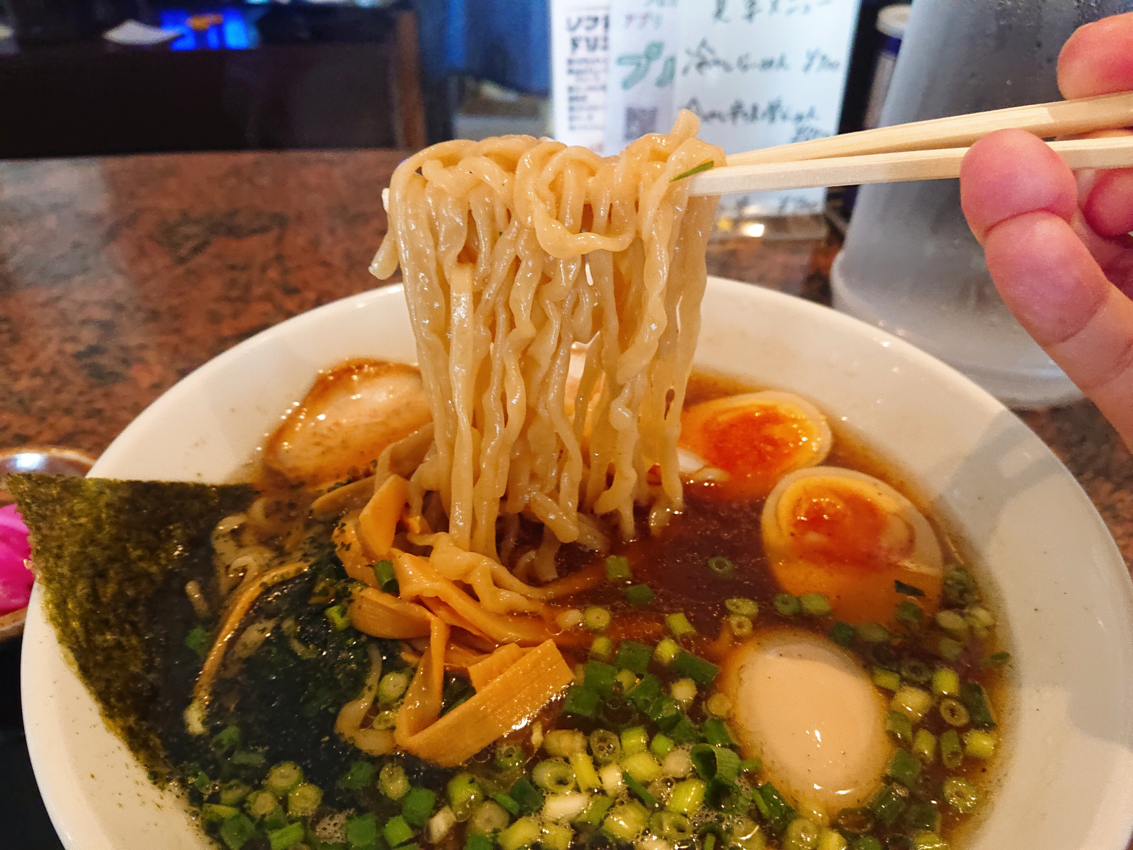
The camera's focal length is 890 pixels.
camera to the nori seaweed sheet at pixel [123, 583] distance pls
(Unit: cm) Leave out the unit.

19.0

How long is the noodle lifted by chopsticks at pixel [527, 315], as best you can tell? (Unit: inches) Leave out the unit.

3.6

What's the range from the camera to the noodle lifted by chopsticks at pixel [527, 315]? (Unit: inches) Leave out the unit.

7.1

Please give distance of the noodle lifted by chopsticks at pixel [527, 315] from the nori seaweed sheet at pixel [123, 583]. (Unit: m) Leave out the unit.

0.103

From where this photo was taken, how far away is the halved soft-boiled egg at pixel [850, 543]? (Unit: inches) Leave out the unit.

8.6

